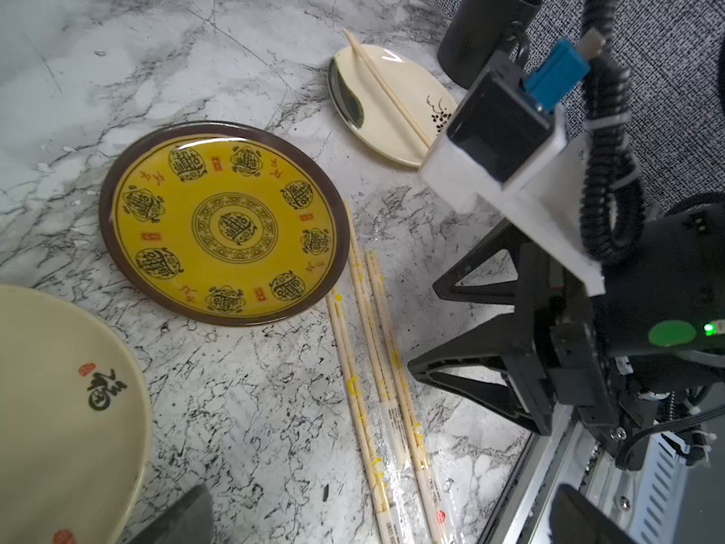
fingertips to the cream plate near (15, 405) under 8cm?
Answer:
No.
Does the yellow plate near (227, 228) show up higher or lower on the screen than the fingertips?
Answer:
Higher.
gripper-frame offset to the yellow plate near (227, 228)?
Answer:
Left: 9.8cm, up: 3.1cm and forward: 16.1cm.
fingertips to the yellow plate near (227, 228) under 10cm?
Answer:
No.
